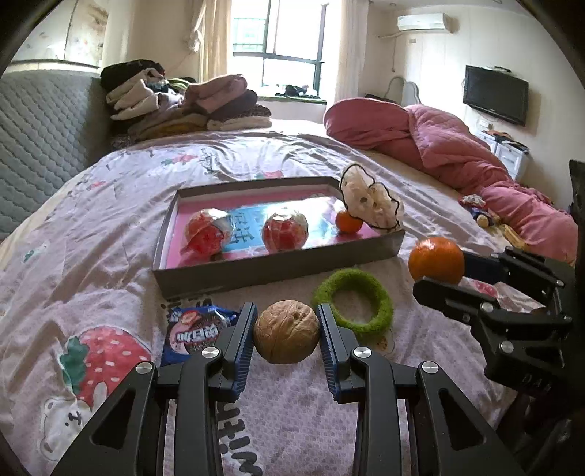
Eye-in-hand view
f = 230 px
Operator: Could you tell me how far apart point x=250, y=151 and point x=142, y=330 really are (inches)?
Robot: 24.1
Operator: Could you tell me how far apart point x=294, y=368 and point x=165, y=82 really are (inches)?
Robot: 66.6
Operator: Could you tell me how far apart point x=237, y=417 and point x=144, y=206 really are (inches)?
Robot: 14.6
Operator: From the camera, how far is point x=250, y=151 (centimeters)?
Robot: 64.5
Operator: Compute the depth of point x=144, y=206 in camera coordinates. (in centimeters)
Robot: 34.2
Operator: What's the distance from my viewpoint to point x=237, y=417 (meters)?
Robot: 0.123
